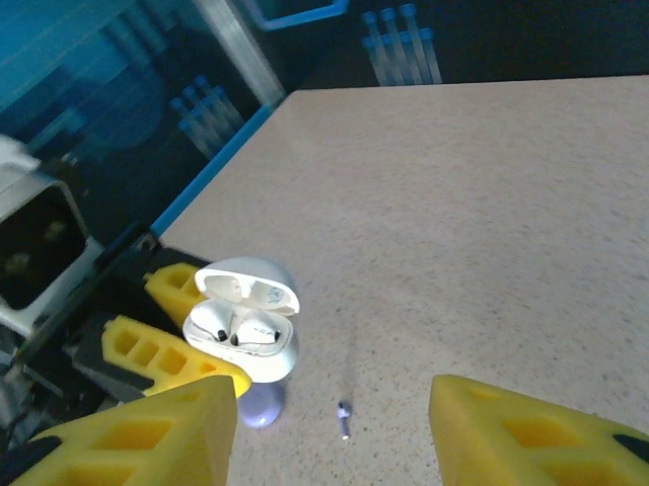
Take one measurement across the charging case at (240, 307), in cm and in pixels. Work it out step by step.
True size ≈ 4.3 cm
Opposite edges: (239, 365), (242, 257)
Size in the image = √((242 - 239)² + (365 - 257)²) = 108 px
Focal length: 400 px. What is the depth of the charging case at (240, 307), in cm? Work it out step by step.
Distance = focal length · true size / size in the image = 400 · 4.3 / 108 = 15.9 cm
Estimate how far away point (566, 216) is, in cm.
40.2
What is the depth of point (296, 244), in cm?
56.3
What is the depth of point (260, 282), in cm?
16.0
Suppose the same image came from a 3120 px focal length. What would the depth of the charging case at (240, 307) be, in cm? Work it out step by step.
Distance = focal length · true size / size in the image = 3120 · 4.3 / 108 = 124.2 cm
